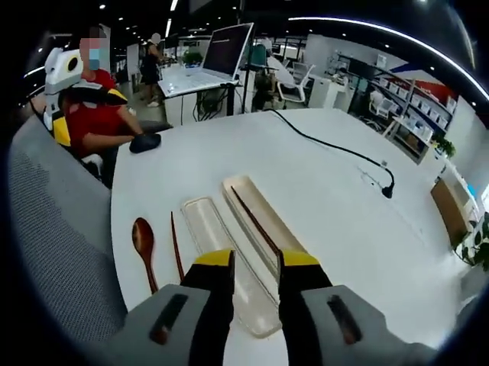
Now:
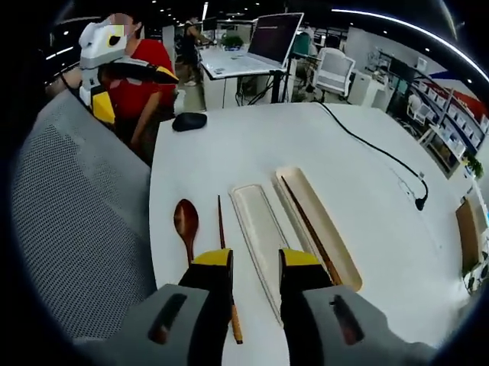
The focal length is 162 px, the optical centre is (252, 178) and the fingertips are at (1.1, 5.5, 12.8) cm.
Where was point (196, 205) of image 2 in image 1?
[151, 222]
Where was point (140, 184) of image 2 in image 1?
[102, 207]
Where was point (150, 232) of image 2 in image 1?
[113, 251]
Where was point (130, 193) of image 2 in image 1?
[93, 216]
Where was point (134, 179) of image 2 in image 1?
[96, 203]
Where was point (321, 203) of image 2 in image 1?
[273, 210]
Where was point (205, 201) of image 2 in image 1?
[159, 218]
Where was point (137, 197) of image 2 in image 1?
[100, 220]
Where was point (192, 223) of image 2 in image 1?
[148, 240]
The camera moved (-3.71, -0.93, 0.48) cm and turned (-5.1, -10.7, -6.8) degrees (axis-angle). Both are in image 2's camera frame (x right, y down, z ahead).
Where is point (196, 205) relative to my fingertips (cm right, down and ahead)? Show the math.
In image 1: (151, 222)
Lens distortion: too large to triangulate
Depth ≈ 25.6 cm
Right of the camera ≈ -9.3 cm
Down from the camera ≈ 4.5 cm
Offset = (right, down, depth) - fingertips = (-9.3, 4.5, 25.6) - (1.1, 5.5, 12.8) = (-10.4, -1.0, 12.8) cm
Between the fingers? no
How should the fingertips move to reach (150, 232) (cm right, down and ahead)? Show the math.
In image 1: (113, 251)
Lens distortion: too large to triangulate
Depth ≈ 21.5 cm
Right of the camera ≈ -16.7 cm
Down from the camera ≈ 8.9 cm
Offset = (right, down, depth) - fingertips = (-16.7, 8.9, 21.5) - (1.1, 5.5, 12.8) = (-17.8, 3.4, 8.7) cm
Between the fingers? no
